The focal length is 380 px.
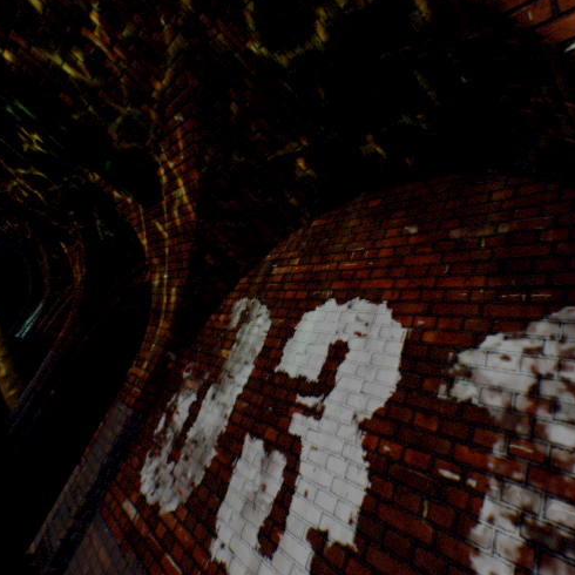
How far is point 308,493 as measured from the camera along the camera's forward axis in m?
2.26

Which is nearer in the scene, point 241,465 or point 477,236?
point 477,236

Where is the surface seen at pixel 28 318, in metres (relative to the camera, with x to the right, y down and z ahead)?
(-10.33, 1.16, 15.75)

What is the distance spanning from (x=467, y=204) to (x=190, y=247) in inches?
105

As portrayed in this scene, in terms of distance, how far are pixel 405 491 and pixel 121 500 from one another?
2.89 m

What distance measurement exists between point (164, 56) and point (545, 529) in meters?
3.56

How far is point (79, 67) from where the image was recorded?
3114 mm

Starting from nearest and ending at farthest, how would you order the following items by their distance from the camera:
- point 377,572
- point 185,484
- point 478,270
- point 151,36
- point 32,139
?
1. point 377,572
2. point 478,270
3. point 151,36
4. point 185,484
5. point 32,139

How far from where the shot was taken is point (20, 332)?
15.1 m

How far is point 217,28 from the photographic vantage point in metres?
2.44

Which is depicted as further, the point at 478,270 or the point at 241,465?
the point at 241,465

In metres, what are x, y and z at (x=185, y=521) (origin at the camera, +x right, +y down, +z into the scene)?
(-0.72, 1.66, 2.89)

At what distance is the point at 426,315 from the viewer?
7.44 ft

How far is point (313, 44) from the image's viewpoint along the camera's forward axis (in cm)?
225

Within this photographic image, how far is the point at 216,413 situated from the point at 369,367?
1.54 metres

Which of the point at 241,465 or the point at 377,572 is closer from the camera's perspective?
the point at 377,572

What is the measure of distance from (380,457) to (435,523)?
40 centimetres

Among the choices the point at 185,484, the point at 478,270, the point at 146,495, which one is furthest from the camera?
the point at 146,495

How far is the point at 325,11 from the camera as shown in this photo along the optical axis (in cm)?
201

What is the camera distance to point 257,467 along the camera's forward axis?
265 cm

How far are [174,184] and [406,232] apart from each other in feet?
8.00

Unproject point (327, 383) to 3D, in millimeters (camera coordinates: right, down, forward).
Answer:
(279, 629, 2568)

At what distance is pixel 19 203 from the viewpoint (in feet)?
24.6
